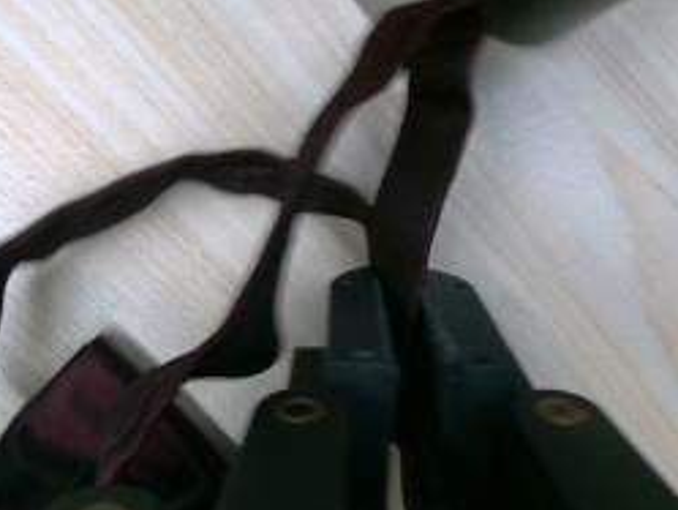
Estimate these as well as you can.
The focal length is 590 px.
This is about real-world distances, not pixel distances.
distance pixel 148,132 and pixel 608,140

About 8.9 cm

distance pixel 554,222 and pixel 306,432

About 7.6 cm

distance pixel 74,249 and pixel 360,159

About 5.7 cm

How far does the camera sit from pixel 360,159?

About 9.5 cm

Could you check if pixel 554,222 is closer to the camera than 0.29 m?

Yep

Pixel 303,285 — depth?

About 9.5 cm

